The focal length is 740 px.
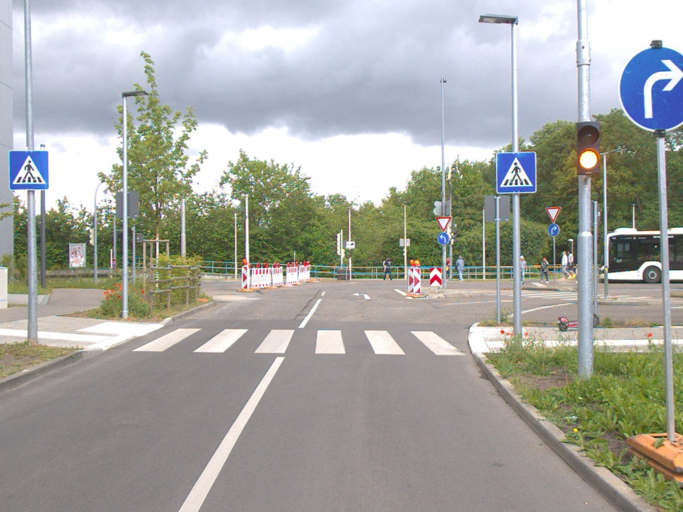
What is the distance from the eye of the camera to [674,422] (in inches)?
250

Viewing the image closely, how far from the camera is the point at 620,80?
206 inches

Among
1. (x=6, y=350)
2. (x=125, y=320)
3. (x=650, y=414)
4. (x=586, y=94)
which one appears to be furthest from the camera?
(x=125, y=320)

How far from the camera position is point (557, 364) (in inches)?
405

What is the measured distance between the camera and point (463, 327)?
685 inches

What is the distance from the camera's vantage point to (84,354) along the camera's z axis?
1110 cm

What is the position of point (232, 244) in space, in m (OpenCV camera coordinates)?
(-9.84, -0.97, 67.43)

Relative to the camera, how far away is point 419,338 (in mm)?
14687

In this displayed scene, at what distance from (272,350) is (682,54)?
348 inches

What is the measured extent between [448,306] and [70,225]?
52539 mm

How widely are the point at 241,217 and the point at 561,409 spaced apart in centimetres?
6233

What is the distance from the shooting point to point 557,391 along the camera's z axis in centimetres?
813

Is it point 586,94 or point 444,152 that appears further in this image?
point 444,152

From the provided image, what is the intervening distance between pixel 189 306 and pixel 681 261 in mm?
31174

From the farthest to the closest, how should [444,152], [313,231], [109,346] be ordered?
1. [313,231]
2. [444,152]
3. [109,346]

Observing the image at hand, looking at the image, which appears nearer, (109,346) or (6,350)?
(6,350)

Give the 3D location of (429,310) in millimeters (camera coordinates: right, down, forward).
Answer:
(2776, 1634, 23444)

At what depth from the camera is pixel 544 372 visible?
9747 millimetres

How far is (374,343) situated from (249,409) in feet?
20.4

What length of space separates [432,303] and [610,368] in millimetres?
17131

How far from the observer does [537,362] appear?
32.4 feet

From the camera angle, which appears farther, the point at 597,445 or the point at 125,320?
the point at 125,320

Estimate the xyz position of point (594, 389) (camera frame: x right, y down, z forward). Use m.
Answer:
(2.66, 1.34, 7.81)
